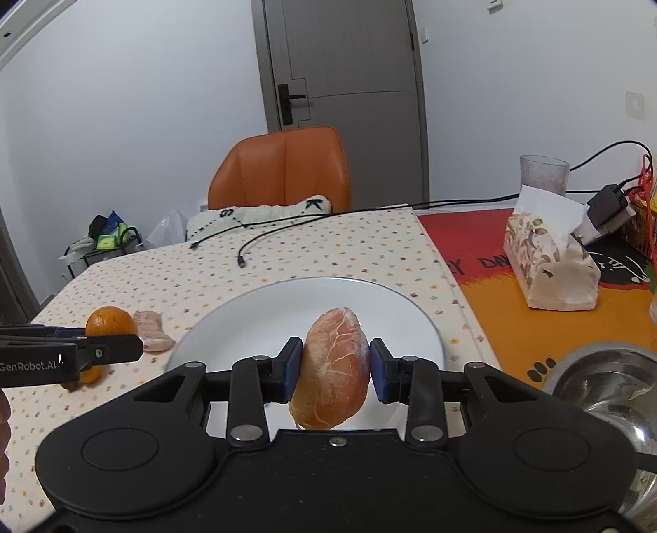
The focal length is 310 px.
In this image, the depth of the spot at <469, 174> is roughly 118.2 cm.
The spot at <217, 282> sits 39.8 cm from the camera.
In the real scene, the spot at <262, 120> and the spot at <217, 282> are separated by 142.9 cm, point to point.
The extra depth of the spot at <262, 120> over the spot at <269, 380> is 145.0 cm.
